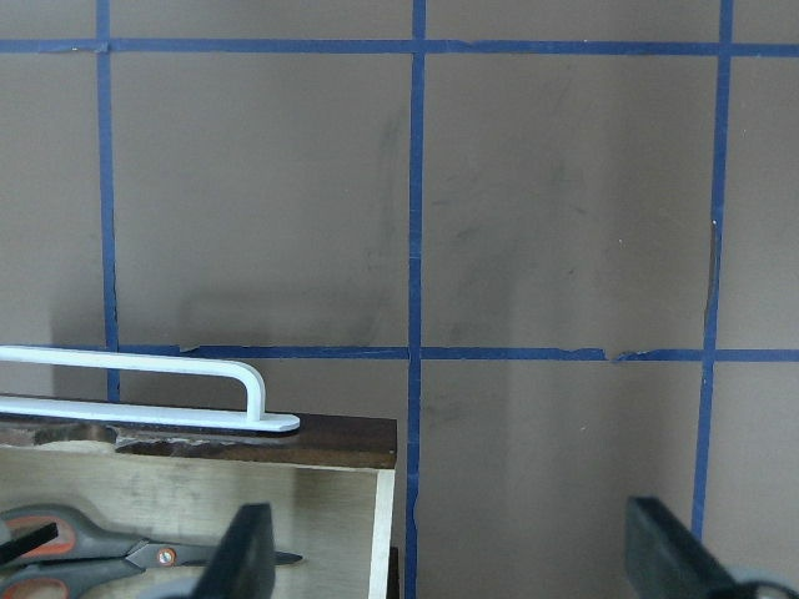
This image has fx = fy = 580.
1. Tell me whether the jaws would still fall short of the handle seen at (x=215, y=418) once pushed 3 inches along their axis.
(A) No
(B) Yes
(B) Yes
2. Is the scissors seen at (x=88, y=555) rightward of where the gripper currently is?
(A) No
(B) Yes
(A) No
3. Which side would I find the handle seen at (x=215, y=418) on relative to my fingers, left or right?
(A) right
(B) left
(B) left
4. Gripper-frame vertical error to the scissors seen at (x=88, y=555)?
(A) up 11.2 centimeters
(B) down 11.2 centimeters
(B) down 11.2 centimeters
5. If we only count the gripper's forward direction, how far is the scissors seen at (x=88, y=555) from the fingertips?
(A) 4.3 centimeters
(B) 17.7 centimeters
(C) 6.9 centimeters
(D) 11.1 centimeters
(B) 17.7 centimeters
